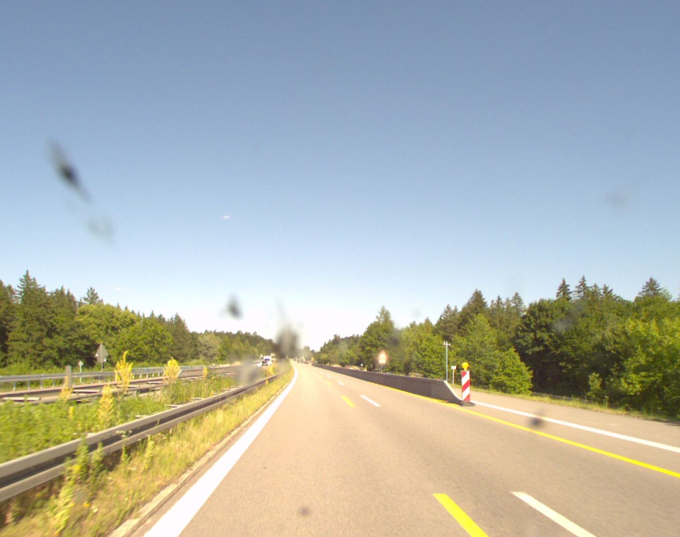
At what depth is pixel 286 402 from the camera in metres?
19.4

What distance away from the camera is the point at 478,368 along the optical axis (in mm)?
39303

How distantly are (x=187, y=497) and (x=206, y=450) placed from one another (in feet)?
7.70

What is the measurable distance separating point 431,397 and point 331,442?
12425 millimetres

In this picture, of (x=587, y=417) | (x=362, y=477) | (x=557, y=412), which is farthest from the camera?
(x=557, y=412)

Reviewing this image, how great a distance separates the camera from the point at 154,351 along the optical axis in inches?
2622

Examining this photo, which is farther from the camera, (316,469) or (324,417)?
(324,417)

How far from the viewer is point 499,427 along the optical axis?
37.3 ft

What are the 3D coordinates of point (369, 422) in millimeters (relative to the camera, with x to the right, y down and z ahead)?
(719, 3870, 12511)

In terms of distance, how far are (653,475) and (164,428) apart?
22.8ft

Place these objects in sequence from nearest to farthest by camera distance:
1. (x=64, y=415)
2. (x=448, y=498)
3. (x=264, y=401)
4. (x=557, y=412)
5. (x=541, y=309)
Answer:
(x=448, y=498) < (x=64, y=415) < (x=557, y=412) < (x=264, y=401) < (x=541, y=309)

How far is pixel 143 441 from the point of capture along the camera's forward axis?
670cm

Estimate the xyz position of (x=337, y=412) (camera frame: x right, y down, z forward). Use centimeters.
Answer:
(-13, 439, 1514)

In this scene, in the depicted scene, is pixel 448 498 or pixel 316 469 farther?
pixel 316 469

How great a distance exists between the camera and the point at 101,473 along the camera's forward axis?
15.6 feet

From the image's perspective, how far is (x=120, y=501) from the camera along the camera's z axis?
4642mm

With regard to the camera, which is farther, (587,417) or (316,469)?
(587,417)

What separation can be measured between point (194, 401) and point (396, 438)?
183 inches

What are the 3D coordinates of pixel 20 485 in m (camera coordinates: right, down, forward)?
(-2.61, 1.71, 3.72)

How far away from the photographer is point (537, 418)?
42.6 ft

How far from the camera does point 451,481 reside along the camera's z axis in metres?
6.11

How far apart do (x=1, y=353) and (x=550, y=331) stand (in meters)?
59.7

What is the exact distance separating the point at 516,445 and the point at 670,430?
14.1 ft
